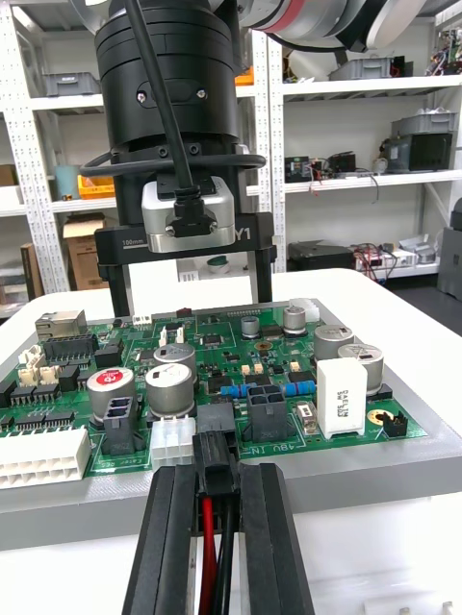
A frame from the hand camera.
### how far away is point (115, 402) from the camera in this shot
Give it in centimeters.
14.6 cm

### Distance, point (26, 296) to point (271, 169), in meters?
1.843 m

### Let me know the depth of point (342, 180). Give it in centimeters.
246.8 cm

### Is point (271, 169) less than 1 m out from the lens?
No

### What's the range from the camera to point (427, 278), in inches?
109.1 in

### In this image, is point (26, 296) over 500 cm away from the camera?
No

